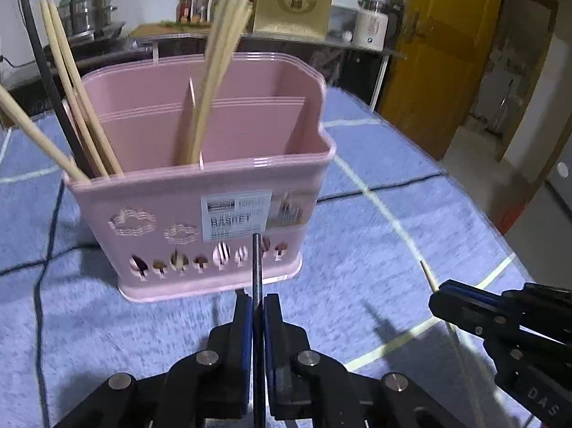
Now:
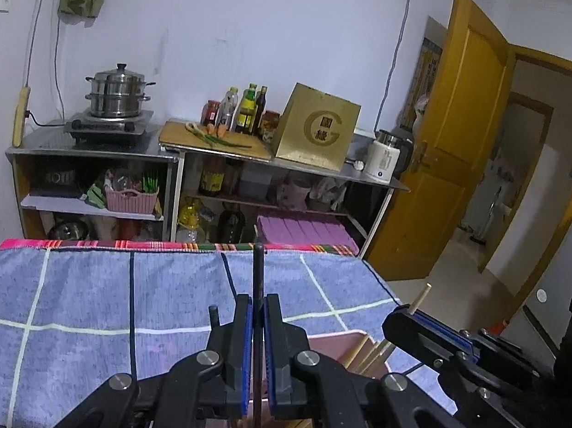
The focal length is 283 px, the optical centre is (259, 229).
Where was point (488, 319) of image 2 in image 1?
[508, 203]
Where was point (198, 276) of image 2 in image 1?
hidden
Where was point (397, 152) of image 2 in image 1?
[385, 17]
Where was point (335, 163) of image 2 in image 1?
[318, 30]
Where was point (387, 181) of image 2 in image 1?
[380, 48]
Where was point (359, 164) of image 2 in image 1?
[347, 34]
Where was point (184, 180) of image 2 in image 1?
hidden
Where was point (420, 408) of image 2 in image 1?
on the gripper
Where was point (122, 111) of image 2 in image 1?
[91, 25]
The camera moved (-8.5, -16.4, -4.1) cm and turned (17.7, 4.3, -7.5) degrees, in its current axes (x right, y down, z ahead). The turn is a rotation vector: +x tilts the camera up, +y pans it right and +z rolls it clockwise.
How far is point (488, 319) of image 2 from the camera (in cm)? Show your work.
Match in image 1: (508, 203)
Lens distortion: too large to triangulate
Depth by eye ≈ 169.0 cm
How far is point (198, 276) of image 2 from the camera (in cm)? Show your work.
Match in image 1: hidden, so can't triangulate
Depth by eye ≈ 45.3 cm
